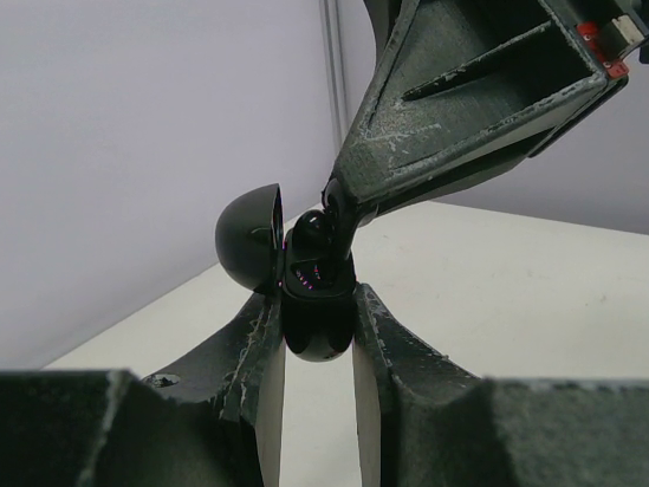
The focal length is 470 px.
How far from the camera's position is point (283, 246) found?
5.19 inches

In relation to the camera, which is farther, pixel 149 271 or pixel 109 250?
pixel 149 271

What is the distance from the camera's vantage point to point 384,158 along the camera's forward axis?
0.415 feet

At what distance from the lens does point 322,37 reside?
0.891m

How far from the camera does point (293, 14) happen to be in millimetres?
823

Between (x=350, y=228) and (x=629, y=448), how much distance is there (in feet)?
0.325

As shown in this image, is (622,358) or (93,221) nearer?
(622,358)

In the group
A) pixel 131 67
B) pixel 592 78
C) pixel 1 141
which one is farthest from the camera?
pixel 131 67

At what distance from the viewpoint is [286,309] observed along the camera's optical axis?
12.3 cm

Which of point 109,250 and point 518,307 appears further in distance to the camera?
point 109,250

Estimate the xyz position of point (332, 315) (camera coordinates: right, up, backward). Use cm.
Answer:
(0.2, -1.8, -12.0)

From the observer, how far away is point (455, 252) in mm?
705

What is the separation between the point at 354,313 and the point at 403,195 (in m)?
0.044

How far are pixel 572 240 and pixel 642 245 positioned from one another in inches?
3.54

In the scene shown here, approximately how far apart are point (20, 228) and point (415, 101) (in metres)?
0.566

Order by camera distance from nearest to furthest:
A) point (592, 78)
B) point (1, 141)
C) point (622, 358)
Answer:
1. point (592, 78)
2. point (622, 358)
3. point (1, 141)

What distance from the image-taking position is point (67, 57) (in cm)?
54.6

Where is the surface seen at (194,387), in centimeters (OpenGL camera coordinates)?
(-1.9, -2.1, -6.9)

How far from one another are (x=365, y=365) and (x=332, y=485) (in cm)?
35.5

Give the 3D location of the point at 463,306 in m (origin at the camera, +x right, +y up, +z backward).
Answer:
(0.175, -0.080, -0.585)

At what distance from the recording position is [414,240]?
755 millimetres

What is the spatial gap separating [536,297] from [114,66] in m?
0.615

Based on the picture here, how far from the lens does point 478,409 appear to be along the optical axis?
0.033m
